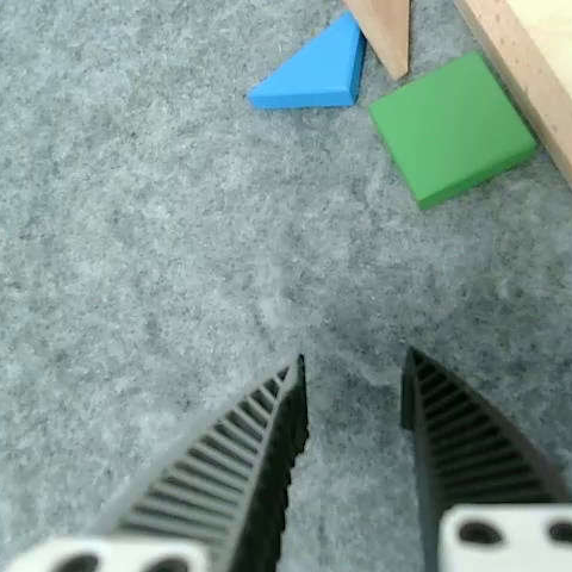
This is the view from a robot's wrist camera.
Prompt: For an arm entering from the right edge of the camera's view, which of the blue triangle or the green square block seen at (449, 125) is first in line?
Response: The green square block

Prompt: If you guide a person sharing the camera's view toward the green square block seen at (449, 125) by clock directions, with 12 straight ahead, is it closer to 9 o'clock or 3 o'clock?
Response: 3 o'clock

